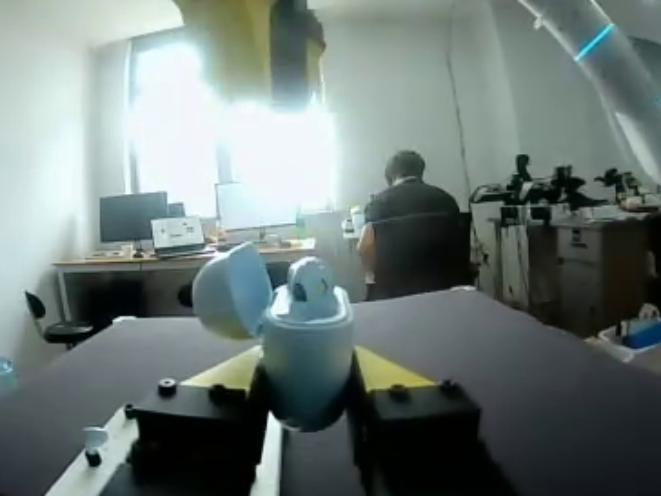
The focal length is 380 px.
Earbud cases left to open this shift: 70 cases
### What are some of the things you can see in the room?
Earbud case, table, desk, monitors, laptop, chairs, seated person

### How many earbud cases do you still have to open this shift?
70 cases

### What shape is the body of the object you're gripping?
It is a rounded, smooth shape, a bit like an egg.

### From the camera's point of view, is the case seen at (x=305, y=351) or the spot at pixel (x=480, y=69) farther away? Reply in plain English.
The spot at pixel (x=480, y=69), I'd say.

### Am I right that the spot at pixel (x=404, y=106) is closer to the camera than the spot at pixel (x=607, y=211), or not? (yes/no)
no

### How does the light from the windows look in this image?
Very bright and overexposed

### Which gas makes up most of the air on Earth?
Nitrogen

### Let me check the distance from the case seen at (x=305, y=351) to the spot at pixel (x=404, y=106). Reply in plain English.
2.92 m or so.

